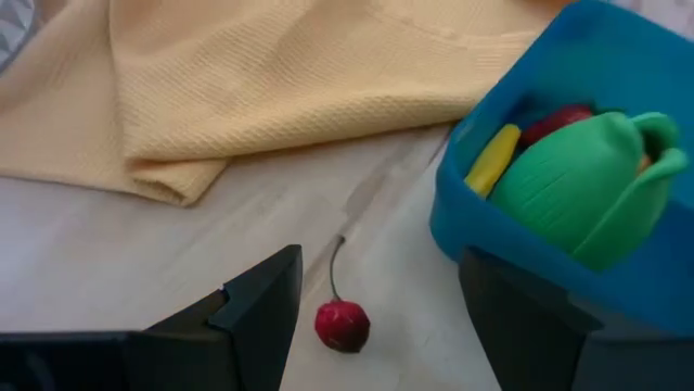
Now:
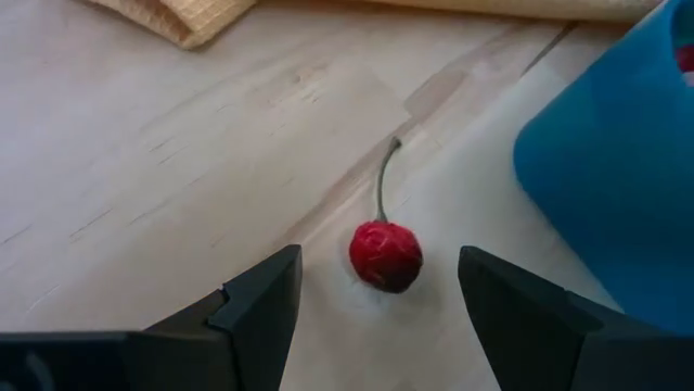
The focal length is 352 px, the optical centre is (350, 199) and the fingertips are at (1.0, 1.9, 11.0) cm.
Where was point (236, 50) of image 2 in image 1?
[219, 200]
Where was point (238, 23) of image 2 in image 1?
[217, 181]
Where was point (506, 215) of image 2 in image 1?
[437, 277]
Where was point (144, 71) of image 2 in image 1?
[157, 228]
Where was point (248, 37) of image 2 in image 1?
[226, 190]
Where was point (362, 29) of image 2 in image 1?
[304, 164]
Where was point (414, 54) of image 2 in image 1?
[345, 172]
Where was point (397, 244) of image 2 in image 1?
[345, 317]
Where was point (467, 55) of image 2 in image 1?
[383, 163]
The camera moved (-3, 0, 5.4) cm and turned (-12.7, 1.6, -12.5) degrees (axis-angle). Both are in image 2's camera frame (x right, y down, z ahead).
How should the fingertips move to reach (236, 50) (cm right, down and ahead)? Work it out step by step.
Match in image 1: (219, 200)
Lens distortion: small
Corrected for the turn = (219, 200) rotated by (12.7, -1.6, 12.5) degrees = (215, 90)
Disparity in y = 90 − 50 = 40 px
Pixels from centre = 90 − 199 = -109 px
Depth = (focal length × move down − pixels from centre × move ahead) ÷ disparity = (352 × 0 − (-109) × 5.4) ÷ 40 = (0 − (-588.6)) ÷ 40 = 588.6 ÷ 40 = 14.7 cm
Right of the camera = (x − centre x) × depth ÷ focal length = (236 − 350) × 14.7 ÷ 352 = -4.8 cm
Down from the camera = (y − centre y) × depth ÷ focal length = (50 − 199) × 14.7 ÷ 352 = -6.2 cm
From the fingertips = (right, down, depth) − fingertips = (-4.8, -6.2, 14.7) − (1.0, 1.9, 11.0) = (-5.8, -8.1, 3.7) cm
Between the fingers? no
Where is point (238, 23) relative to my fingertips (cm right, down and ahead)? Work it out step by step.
Match in image 1: (217, 181)
Lens distortion: small
Corrected for the turn = (217, 181) rotated by (12.7, -1.6, 12.5) degrees = (215, 69)
Disparity in y = 69 − 23 = 46 px
Pixels from centre = 69 − 199 = -130 px
Depth = (focal length × move down − pixels from centre × move ahead) ÷ disparity = (352 × 0 − (-130) × 5.4) ÷ 46 = (0 − (-702)) ÷ 46 = 702 ÷ 46 = 15.3 cm
Right of the camera = (x − centre x) × depth ÷ focal length = (238 − 350) × 15.3 ÷ 352 = -4.9 cm
Down from the camera = (y − centre y) × depth ÷ focal length = (23 − 199) × 15.3 ÷ 352 = -7.7 cm
From the fingertips = (right, down, depth) − fingertips = (-4.9, -7.7, 15.3) − (1.0, 1.9, 11.0) = (-5.9, -9.6, 4.3) cm
Between the fingers? no
